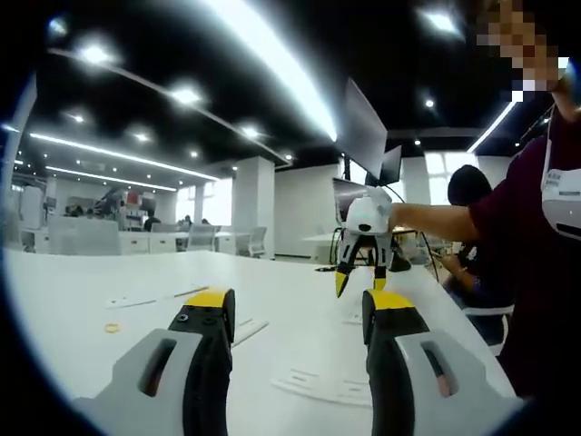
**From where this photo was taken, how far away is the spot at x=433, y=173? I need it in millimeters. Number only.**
3702

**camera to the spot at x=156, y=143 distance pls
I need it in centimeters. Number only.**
340.7

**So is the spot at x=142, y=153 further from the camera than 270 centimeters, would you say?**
yep

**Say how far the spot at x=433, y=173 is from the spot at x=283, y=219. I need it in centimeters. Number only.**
412.7

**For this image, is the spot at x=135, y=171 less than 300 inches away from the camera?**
yep

